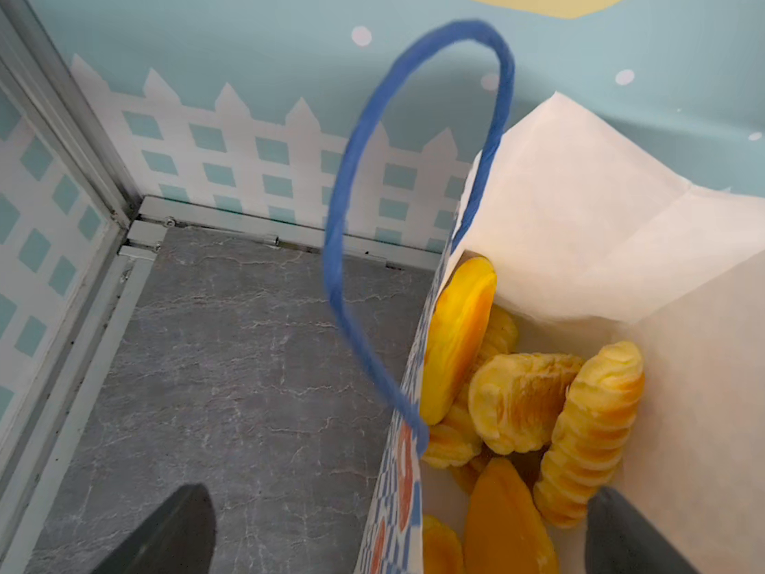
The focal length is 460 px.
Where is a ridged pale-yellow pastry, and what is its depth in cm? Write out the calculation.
Pixel: (592, 428)
Endpoints: (558, 526), (623, 341)
Span in the image = √((623 − 558)² + (526 − 341)²) = 196 px
True span ≈ 14.1 cm
Distance from the camera = focal length × true span / span in the image = 460 × 14.1 / 196 = 33.1 cm
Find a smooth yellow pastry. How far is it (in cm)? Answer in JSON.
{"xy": [460, 319], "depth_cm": 34.2}
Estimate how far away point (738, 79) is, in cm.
30.2
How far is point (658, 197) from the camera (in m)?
0.24
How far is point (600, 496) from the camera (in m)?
0.09
